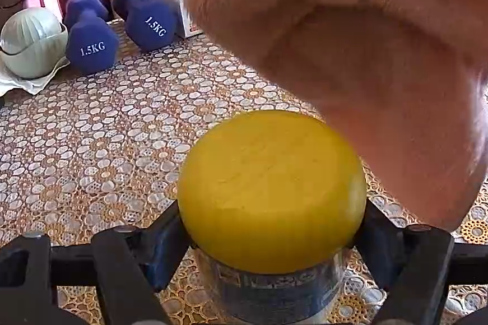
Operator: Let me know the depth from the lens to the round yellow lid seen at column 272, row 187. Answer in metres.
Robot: 0.113 metres
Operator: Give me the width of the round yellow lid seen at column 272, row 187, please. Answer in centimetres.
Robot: 5.5 centimetres
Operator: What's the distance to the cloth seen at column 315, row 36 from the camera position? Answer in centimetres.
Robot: 16.4 centimetres
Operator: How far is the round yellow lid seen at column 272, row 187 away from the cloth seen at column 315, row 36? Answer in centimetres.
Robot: 7.4 centimetres
